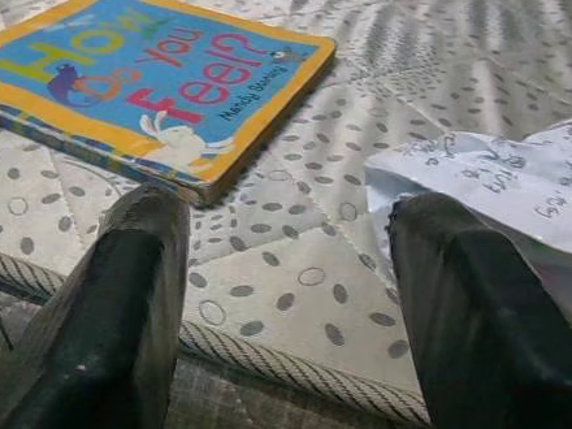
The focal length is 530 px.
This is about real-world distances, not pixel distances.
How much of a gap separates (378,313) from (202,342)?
0.064 m

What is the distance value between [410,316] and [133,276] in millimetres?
55

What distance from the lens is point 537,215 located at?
0.169 metres

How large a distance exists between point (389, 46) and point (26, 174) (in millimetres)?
254

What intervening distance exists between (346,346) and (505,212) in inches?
2.66

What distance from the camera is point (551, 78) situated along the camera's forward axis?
0.355 m

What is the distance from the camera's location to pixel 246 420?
172 millimetres

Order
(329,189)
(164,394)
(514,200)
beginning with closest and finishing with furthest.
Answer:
(164,394) < (514,200) < (329,189)

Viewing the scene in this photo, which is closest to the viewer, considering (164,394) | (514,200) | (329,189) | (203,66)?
(164,394)

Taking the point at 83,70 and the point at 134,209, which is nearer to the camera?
the point at 134,209

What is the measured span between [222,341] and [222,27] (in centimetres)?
23.8

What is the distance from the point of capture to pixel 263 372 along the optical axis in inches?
6.77

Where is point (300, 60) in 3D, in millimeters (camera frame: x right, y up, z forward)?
(9, 94, 318)

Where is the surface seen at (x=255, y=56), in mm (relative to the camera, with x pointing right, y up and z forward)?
(-19, 97, 317)

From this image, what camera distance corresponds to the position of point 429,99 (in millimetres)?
315

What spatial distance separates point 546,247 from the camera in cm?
16.1

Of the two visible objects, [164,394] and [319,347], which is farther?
[319,347]

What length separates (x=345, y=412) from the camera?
16.8 cm

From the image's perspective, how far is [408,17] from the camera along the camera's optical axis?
1.346 feet

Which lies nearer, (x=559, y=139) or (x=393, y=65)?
(x=559, y=139)

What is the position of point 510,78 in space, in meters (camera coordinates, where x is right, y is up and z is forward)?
(0.146, 0.089, 0.348)

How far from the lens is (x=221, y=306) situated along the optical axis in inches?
7.41

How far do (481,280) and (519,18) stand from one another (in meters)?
0.433
